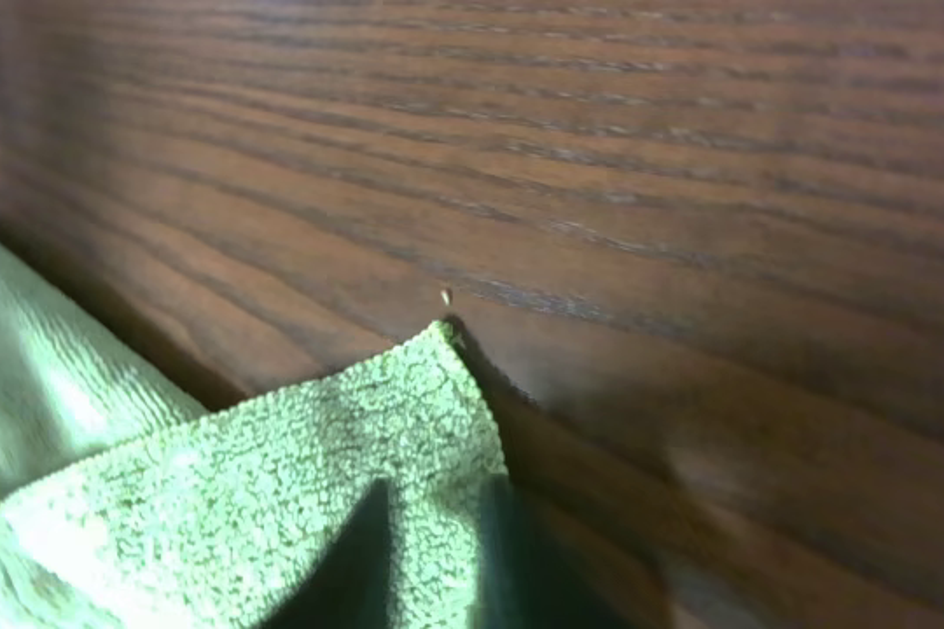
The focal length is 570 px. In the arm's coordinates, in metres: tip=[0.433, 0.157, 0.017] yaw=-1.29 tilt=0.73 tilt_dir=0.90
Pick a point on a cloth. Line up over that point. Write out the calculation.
Cloth: pixel (95, 505)
Spot straight below the gripper: (492, 495)
Error right in the picture: about -0.117 m
Error up in the picture: about -0.011 m
Picture right, in the arm's axes = (cos(yaw), sin(yaw)) = (cos(-1.29), sin(-1.29)) = (0.277, -0.961)
Picture up, in the arm's axes = (-sin(yaw), cos(yaw)) = (0.961, 0.277)
Move = error right * picture right + error up * picture up = -0.117 * (0.277, -0.961) + (-0.011) * (0.961, 0.277) = (-0.043, 0.109) m
New position = tip + move = (0.433, 0.157) + (-0.043, 0.109) = (0.390, 0.266) m
Distance to move = sqrt((-0.043)^2 + 0.109^2) = 0.117 m
Lined up to begin with (within 0.02 m)? 0.117 >= 0.02, so no
